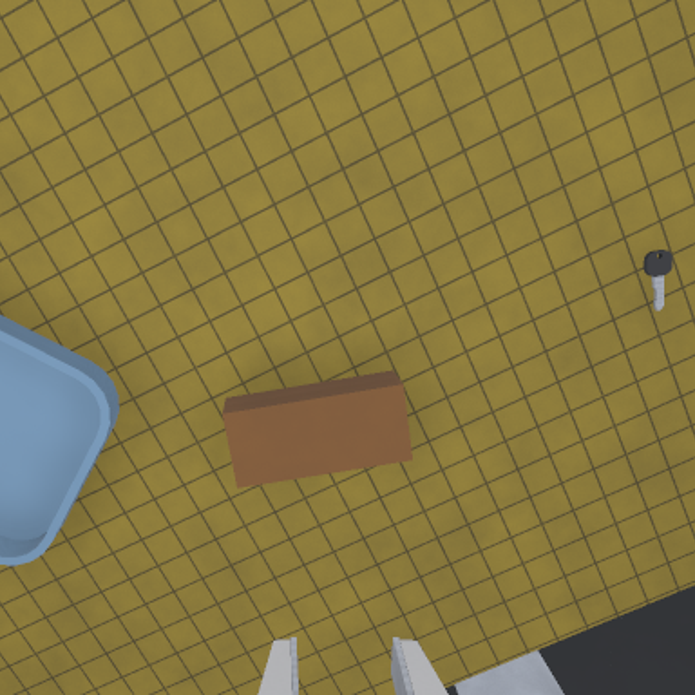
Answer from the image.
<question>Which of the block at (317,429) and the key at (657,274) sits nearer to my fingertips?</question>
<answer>The block</answer>
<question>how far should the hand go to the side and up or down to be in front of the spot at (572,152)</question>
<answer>Right 19.0 centimetres, up 11.7 centimetres</answer>
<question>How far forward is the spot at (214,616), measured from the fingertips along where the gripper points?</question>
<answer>32.0 centimetres</answer>
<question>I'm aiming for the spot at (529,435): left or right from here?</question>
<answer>Right</answer>
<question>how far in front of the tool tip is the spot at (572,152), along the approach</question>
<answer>33.3 centimetres</answer>
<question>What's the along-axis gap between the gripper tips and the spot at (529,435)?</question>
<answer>32.8 centimetres</answer>
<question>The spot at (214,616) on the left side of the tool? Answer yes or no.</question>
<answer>Yes</answer>
